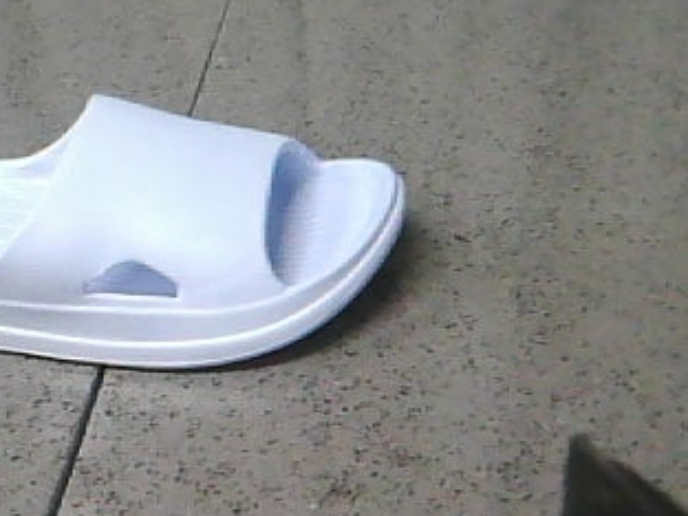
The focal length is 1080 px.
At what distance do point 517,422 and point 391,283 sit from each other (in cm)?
7.9

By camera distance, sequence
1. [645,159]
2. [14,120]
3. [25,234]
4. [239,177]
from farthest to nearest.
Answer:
[14,120], [645,159], [239,177], [25,234]

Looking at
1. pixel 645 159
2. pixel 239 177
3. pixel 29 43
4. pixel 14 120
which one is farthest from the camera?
pixel 29 43

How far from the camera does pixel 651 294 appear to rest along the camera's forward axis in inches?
15.44

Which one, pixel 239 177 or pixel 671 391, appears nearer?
pixel 671 391

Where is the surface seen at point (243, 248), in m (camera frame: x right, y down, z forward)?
(-0.034, -0.003, 0.362)

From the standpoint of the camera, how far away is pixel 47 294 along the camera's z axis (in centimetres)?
35.5

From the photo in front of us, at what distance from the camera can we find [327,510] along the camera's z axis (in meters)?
0.316

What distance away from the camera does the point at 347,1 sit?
1.976 feet

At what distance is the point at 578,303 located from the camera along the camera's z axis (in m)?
0.389

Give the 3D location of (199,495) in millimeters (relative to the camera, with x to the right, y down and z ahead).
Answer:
(-43, 71, 321)

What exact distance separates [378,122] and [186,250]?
16.3 cm

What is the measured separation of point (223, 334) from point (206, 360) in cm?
1.1

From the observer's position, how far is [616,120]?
49.0 centimetres

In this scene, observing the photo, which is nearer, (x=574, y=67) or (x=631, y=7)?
(x=574, y=67)

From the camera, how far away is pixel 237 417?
347mm

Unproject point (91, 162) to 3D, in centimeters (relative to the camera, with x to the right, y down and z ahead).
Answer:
(-8.7, -3.3, 37.0)

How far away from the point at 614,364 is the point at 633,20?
10.37 inches

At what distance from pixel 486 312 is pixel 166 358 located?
4.45 inches

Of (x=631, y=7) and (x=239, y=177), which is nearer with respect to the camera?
(x=239, y=177)

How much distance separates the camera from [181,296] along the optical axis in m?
0.357

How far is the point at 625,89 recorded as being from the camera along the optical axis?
51.1 cm

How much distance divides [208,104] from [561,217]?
0.179 m
